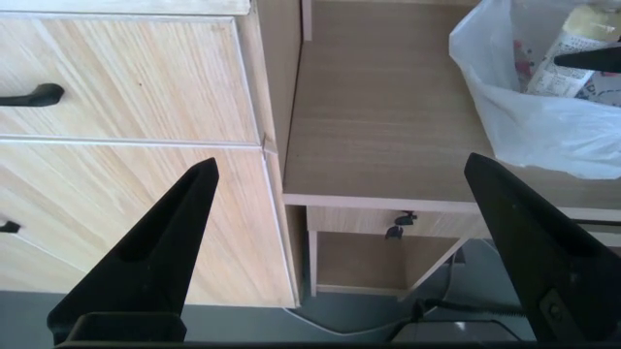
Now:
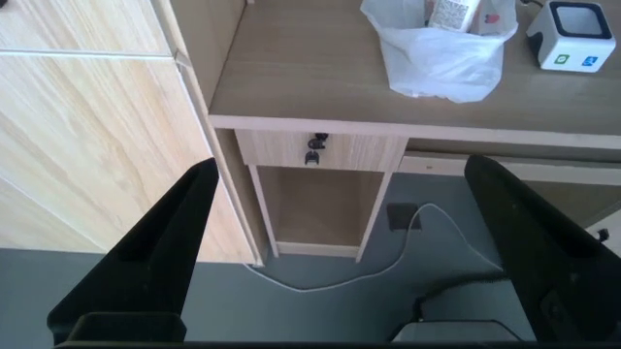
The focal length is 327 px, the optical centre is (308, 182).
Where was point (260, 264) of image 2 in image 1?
[297, 305]
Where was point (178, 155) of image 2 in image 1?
[238, 229]
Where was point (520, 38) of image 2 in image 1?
out of view
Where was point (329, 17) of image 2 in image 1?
[400, 59]
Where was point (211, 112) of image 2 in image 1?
[285, 191]
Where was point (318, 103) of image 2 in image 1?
[411, 176]
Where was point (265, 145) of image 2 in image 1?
[338, 217]
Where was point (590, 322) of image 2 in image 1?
on the gripper
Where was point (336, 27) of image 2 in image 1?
[410, 72]
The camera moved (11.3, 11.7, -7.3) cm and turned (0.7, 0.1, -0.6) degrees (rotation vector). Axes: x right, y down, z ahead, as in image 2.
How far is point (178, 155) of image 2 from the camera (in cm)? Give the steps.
In image 1: (238, 229)
Lens distortion: small
Corrected for the turn = (238, 229) rotated by (-0.7, -0.1, 0.6) degrees = (237, 232)
Shift in y = 232 - 155 = 77 px
Pixels from centre = 232 - 182 = 50 px
Depth = (focal length * move down - pixels from centre * move ahead) / shift = (327 * 11.7 - 50 * (-7.3)) / 77 = (3825.9 - (-365)) / 77 = 4190.9 / 77 = 54.4 cm
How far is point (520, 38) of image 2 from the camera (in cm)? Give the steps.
In image 1: out of view, so can't triangulate
Estimated depth ≈ 58.3 cm
